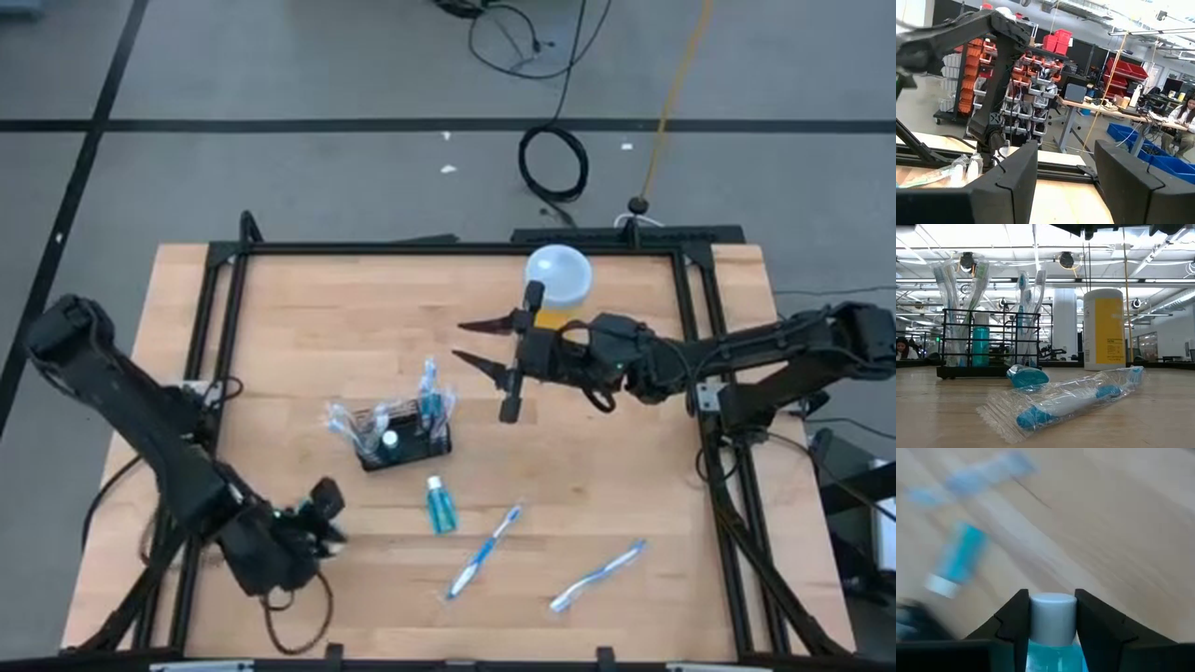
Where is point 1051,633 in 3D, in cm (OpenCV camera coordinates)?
(0.2, 3.1, 9.2)

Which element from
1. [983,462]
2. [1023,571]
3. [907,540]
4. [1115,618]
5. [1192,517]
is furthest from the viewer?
[907,540]

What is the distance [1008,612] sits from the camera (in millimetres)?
77

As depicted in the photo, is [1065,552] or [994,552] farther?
[994,552]

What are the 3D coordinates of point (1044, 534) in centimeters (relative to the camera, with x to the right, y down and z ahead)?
(-0.2, -2.7, 22.7)

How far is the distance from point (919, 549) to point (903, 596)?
7.2 centimetres

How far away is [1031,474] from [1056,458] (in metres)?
0.033

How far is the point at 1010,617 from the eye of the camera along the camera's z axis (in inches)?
2.87

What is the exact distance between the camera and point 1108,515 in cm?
20.4

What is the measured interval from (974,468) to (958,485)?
0.104ft

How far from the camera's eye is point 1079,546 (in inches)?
8.30

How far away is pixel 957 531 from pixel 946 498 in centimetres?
5.8

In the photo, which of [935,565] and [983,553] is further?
[935,565]

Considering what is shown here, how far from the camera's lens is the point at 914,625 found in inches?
10.99

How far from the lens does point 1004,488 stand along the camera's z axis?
258mm

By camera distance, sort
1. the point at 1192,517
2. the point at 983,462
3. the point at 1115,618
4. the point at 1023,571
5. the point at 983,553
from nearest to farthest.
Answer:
the point at 1115,618 → the point at 1192,517 → the point at 1023,571 → the point at 983,553 → the point at 983,462

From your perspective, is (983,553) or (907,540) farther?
(907,540)

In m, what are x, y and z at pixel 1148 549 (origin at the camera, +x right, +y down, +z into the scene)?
(0.087, -0.009, 0.187)

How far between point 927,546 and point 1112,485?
0.252 m

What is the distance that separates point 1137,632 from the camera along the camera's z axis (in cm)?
6.5

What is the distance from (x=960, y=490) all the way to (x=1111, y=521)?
0.206m

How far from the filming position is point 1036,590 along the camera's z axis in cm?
22.1

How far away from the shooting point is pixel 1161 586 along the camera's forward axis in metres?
0.179
